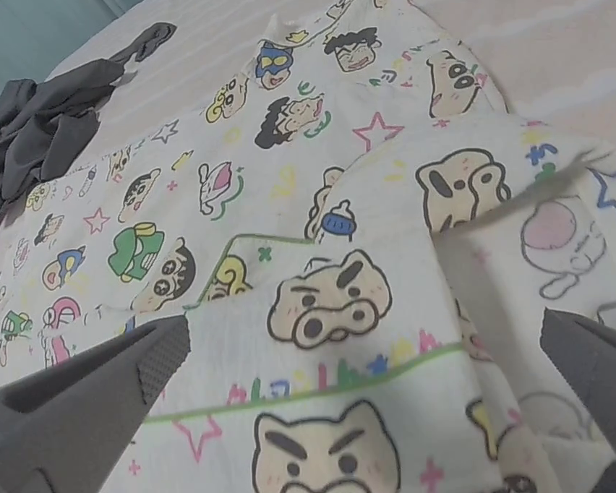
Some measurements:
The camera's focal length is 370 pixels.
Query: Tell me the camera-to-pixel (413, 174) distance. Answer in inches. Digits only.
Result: 6.4
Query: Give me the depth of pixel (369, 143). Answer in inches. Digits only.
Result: 7.8
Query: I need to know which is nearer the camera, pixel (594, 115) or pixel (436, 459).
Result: pixel (436, 459)
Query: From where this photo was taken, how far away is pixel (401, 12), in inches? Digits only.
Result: 9.4
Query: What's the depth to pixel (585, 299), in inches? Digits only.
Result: 4.6
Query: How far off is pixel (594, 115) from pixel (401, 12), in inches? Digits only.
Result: 6.6
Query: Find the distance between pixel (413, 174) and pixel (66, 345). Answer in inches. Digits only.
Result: 10.4
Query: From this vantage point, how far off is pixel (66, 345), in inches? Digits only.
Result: 10.1
